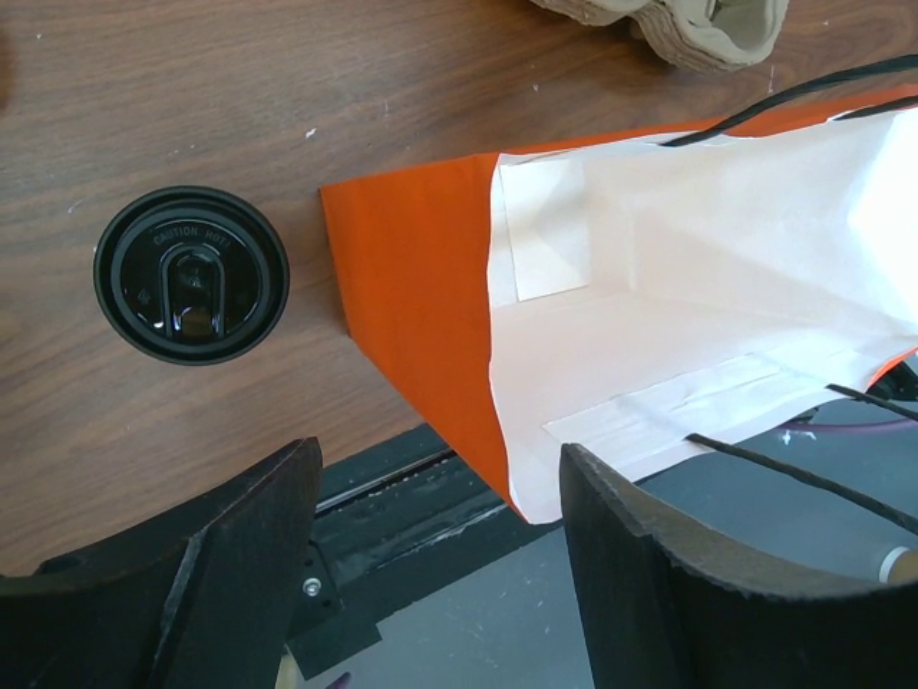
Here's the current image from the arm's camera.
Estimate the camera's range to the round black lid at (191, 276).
26.7 centimetres
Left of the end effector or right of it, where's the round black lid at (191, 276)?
Left
